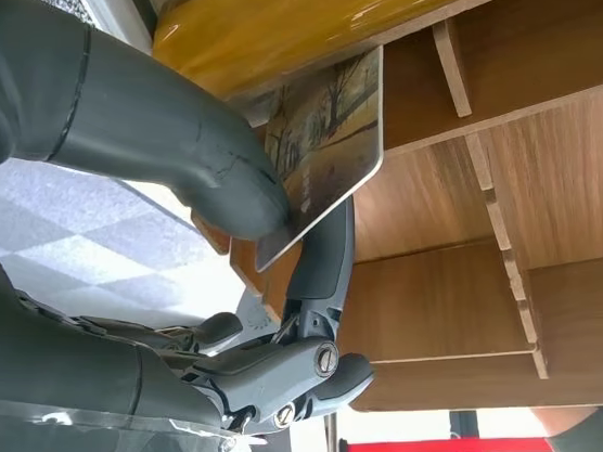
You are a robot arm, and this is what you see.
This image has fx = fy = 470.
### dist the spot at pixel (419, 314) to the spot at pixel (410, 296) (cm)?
1.1 cm

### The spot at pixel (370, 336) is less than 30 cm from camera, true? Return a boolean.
true

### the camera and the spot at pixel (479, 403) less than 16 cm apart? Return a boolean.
false

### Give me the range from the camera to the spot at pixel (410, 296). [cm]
25.1 cm

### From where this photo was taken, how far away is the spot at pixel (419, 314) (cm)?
24.4 cm

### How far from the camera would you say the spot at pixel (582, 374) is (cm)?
21.7 cm

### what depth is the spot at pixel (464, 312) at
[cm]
23.2 cm

